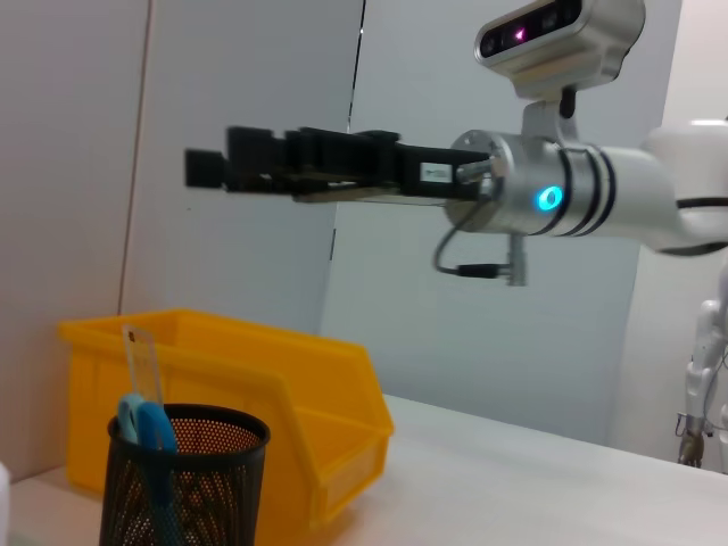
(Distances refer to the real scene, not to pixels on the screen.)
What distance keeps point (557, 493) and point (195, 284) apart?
1.284ft

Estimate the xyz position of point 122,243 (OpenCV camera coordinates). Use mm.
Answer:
(-193, -26, 575)

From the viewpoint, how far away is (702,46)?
235.3 centimetres

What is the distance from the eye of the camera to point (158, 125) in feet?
1.943

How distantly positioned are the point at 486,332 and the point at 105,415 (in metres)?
0.560

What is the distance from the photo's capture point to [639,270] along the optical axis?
245.2 centimetres

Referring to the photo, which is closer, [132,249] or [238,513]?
[238,513]

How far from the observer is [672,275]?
94.94 inches

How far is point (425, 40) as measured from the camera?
916 mm

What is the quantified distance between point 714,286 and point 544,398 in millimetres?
1743

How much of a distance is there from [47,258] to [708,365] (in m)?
2.132

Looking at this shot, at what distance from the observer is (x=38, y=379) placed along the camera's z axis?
0.517 meters

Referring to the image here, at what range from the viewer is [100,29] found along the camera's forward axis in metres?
0.515

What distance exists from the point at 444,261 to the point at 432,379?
0.164 meters

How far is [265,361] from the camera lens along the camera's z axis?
1.902 feet

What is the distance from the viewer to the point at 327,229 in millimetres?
941

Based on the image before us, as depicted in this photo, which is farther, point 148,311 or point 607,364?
point 607,364

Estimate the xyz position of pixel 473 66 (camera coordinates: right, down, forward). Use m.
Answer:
(0.153, -0.273, 0.905)

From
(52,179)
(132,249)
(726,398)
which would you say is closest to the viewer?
(52,179)

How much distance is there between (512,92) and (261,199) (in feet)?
1.201

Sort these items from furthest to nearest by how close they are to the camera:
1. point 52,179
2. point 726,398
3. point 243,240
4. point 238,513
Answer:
point 726,398 → point 243,240 → point 52,179 → point 238,513

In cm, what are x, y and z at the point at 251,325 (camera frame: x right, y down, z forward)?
(-8.9, 4.3, 59.1)

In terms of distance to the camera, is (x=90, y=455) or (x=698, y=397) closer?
(x=90, y=455)
